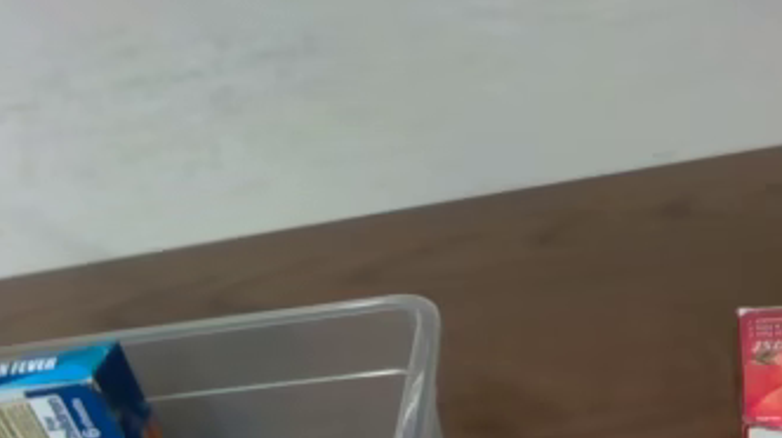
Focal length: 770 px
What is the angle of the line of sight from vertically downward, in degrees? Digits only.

67

